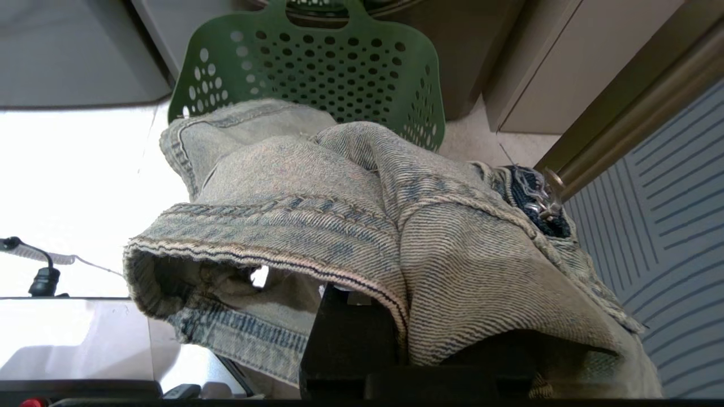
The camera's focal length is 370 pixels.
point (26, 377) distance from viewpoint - 16.2 inches
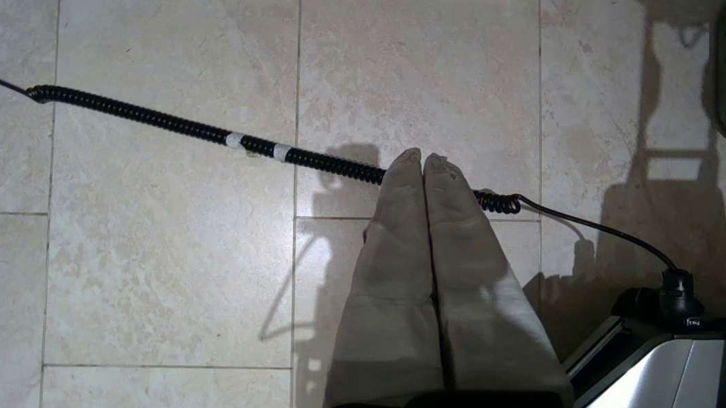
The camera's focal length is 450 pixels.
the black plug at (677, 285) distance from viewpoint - 15.1 inches
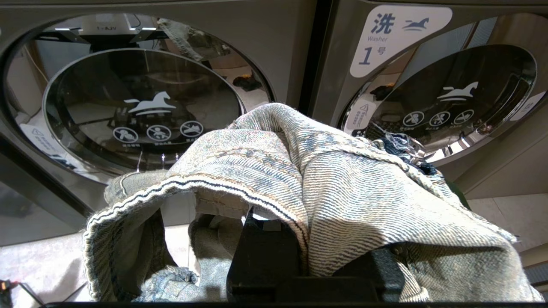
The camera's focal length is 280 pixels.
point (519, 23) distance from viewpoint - 19.7 inches
